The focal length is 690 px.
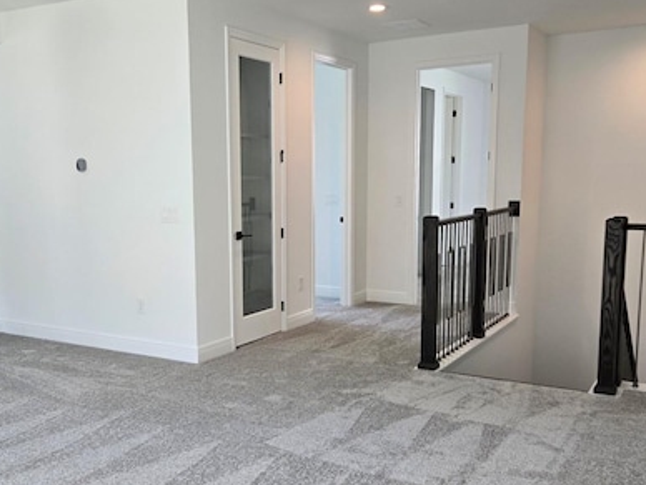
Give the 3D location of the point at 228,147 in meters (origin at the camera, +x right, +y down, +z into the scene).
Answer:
(-0.71, -0.71, 5.19)

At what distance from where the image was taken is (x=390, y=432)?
12.0 ft

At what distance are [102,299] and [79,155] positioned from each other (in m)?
1.14

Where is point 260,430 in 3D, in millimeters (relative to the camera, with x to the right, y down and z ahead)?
(-337, 1015, 3641)

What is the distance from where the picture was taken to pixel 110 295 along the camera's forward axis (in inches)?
210

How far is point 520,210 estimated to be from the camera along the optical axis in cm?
664

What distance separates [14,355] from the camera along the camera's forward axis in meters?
5.17

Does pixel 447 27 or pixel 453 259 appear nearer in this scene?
pixel 453 259

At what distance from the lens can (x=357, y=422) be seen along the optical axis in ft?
12.4

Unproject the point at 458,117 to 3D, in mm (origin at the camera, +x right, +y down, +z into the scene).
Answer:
(1737, -1597, 9110)

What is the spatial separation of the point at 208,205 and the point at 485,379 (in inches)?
90.0

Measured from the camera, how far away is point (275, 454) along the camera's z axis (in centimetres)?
333

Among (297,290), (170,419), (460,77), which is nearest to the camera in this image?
(170,419)

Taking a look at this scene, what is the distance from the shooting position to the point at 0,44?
565 centimetres

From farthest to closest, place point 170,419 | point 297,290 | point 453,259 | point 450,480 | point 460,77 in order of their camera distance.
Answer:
1. point 460,77
2. point 297,290
3. point 453,259
4. point 170,419
5. point 450,480

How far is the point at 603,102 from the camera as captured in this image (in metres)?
6.93

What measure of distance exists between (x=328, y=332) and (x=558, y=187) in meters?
2.95

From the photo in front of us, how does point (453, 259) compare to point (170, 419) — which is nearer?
point (170, 419)

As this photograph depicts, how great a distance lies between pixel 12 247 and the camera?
19.2ft

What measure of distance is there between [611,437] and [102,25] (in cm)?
434

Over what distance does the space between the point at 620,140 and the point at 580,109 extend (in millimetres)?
490

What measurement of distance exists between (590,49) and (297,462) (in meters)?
5.40
